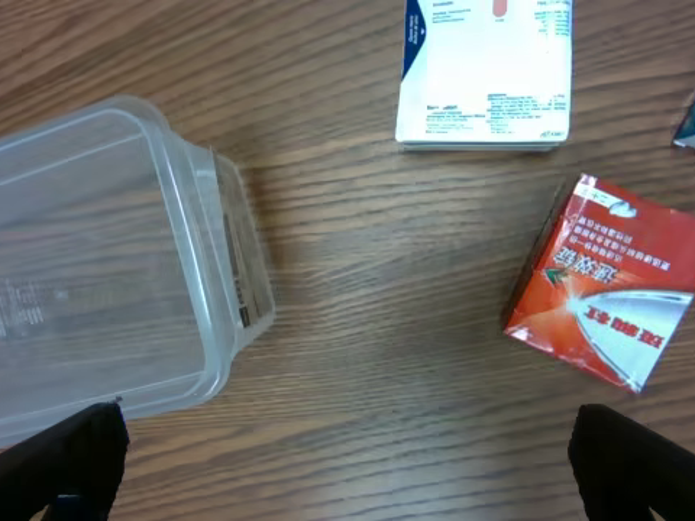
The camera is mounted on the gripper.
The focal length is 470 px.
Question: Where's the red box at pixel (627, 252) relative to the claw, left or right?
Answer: The red box at pixel (627, 252)? right.

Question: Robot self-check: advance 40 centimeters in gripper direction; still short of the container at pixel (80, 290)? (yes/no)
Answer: no

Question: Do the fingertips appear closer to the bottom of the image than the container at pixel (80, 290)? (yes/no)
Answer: Yes.

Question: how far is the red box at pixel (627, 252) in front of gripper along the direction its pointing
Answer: Approximately 12.9 centimeters.

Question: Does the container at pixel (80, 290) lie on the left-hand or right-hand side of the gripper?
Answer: I'd say left.

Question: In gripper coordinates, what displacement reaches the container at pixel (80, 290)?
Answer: Go 18.1 centimeters to the left, 8.1 centimeters down and 20.9 centimeters forward.

